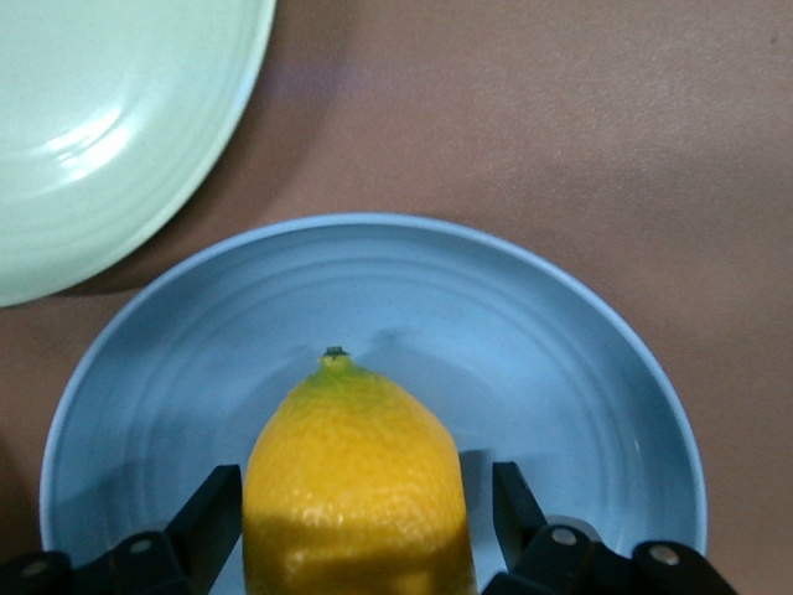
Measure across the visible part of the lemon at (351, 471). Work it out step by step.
Physical span ≈ 5.3 cm
Edges: (245, 471), (461, 471)
Span in pixels = 461 - 245 = 216 px
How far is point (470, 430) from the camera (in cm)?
15.3
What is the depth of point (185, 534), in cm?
11.4
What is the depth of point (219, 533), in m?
0.132
